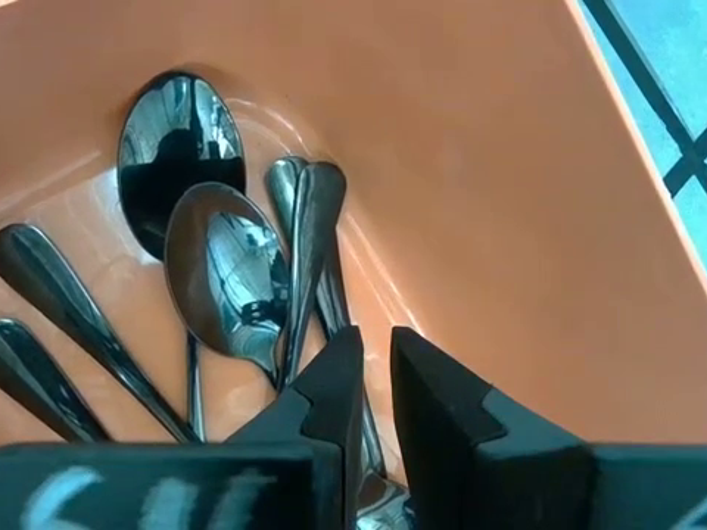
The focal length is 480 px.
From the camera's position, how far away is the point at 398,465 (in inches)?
8.10

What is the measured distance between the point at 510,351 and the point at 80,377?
0.16 m

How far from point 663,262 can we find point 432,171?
0.230 ft

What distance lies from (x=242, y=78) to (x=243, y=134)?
0.075 ft

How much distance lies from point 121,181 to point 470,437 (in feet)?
0.48

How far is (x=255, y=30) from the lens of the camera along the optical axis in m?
0.14

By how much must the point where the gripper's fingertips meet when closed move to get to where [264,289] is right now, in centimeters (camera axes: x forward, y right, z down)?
(4.8, -3.5, -1.1)

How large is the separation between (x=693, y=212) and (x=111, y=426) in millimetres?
1780

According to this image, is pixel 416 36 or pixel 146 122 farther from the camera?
pixel 146 122

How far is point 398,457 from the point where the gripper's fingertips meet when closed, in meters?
0.12

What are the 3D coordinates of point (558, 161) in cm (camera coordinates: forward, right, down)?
(12.1, 5.1, -2.6)

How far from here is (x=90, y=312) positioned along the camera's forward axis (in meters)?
0.17

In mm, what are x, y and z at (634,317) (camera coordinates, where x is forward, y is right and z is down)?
(129, 74, 14)

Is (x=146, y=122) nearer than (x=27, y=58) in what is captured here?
No

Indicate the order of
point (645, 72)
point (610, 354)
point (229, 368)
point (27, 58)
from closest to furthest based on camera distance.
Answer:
point (27, 58) → point (610, 354) → point (229, 368) → point (645, 72)

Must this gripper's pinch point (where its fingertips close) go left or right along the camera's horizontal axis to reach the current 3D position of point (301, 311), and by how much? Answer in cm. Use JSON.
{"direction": "left", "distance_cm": 2.6}

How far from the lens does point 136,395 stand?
172 mm

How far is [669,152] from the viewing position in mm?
1495

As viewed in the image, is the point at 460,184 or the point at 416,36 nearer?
the point at 416,36

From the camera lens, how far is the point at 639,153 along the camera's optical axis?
0.11 metres

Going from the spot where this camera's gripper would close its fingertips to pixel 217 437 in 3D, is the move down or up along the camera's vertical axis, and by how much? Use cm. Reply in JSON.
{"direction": "down", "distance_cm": 4.8}

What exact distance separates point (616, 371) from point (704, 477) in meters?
0.12

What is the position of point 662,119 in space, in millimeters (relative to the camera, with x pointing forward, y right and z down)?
(1492, 940, -443)

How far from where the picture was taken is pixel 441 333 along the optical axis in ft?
0.67

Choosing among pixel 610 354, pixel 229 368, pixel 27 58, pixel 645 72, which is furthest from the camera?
pixel 645 72

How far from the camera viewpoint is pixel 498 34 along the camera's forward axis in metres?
0.11

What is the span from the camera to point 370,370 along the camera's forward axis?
0.20 m
